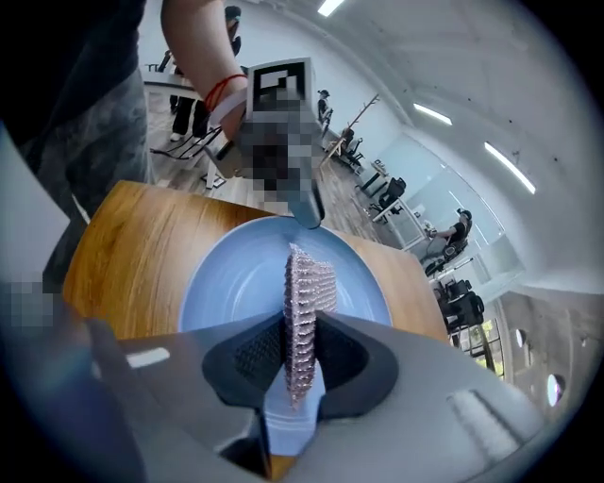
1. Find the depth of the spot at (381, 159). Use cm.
400.5 cm from the camera.
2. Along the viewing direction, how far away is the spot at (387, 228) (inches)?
Close to 127.1 in.
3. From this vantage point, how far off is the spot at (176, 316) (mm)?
87 mm, roughly.
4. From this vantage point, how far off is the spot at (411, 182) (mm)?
Its depth is about 3212 mm.
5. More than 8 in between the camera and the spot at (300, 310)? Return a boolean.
False
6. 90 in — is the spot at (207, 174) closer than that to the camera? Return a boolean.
True
